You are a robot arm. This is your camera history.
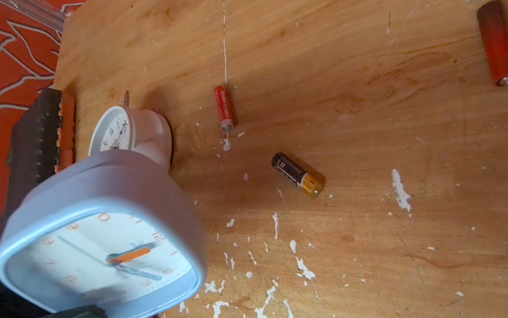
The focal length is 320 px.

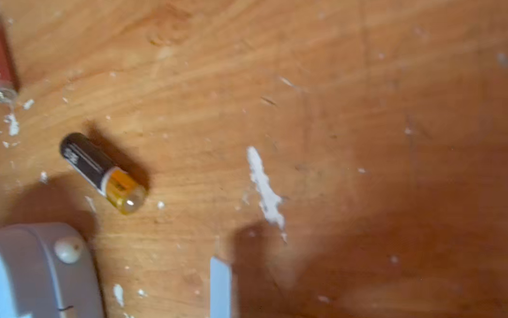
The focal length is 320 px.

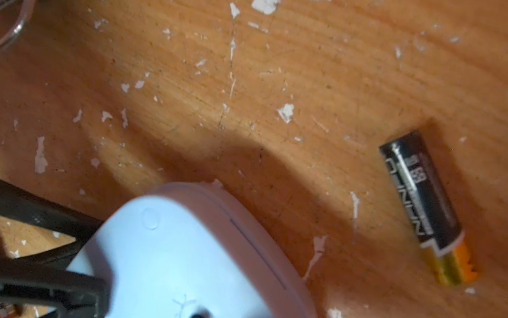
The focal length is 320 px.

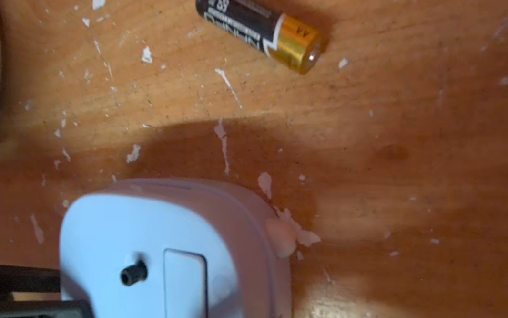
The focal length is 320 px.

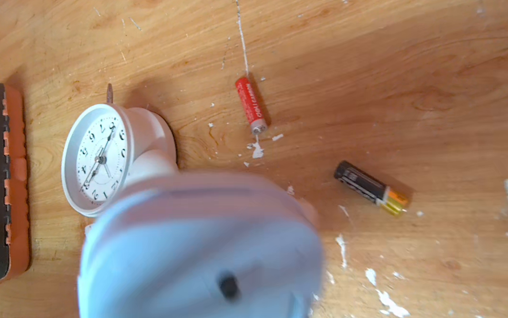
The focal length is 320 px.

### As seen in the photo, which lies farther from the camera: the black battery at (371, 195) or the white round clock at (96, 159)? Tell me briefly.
The white round clock lies farther out.

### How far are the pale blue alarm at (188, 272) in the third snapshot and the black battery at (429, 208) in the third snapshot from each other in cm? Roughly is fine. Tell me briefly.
roughly 8 cm

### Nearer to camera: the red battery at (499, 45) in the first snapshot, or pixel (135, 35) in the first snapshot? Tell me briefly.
Looks like the red battery at (499, 45) in the first snapshot.

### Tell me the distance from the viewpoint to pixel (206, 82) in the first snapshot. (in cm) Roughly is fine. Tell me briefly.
It's roughly 38 cm from the lens.

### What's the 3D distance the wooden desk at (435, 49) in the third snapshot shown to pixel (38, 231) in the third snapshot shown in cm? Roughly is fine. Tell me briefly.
Somewhere around 20 cm.

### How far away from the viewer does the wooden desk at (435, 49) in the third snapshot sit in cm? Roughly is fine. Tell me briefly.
Estimated at 12 cm.

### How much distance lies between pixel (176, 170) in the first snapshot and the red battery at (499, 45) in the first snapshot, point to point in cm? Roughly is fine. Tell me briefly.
It comes to 31 cm.

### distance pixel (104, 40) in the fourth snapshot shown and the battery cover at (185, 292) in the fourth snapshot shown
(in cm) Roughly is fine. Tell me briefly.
~13 cm

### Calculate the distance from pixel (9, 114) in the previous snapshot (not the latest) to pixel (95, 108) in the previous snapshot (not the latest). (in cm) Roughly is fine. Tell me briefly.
~8 cm

